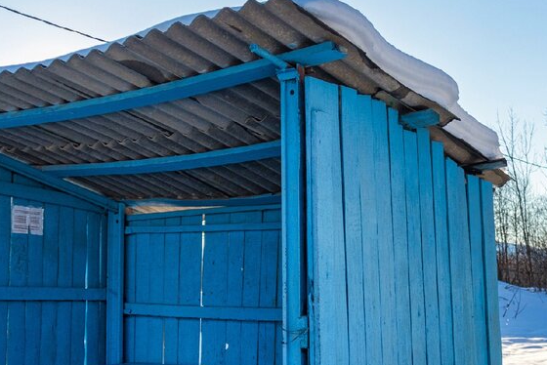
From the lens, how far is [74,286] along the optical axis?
712 centimetres

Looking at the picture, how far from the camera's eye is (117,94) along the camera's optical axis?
501 centimetres

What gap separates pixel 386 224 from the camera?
4728mm

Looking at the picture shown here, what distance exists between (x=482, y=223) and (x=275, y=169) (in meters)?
1.63

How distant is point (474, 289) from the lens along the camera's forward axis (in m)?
5.78

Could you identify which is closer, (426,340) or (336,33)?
(336,33)

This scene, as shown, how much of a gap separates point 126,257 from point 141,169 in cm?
139

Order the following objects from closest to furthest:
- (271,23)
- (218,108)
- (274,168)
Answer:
(271,23) → (218,108) → (274,168)

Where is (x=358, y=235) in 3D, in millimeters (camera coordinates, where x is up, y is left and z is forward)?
(-299, -482, 4462)

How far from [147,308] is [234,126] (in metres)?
2.55

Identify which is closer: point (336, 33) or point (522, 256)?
point (336, 33)

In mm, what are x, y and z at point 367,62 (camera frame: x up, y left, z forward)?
(664, -520, 4348)

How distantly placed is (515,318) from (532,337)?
271cm

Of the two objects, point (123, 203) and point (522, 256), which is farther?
point (522, 256)

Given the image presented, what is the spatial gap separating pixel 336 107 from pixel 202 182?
249 centimetres

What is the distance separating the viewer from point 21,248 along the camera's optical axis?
6.69 metres

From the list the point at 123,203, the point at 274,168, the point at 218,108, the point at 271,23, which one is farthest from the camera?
the point at 123,203

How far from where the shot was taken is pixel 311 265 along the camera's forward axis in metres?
4.07

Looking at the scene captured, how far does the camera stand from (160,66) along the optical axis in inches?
178

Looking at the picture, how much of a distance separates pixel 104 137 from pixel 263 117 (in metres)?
1.43

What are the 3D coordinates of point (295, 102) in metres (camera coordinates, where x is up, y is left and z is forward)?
(0.43, -0.12, 4.21)

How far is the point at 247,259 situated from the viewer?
22.3 feet

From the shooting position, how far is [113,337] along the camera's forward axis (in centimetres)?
727
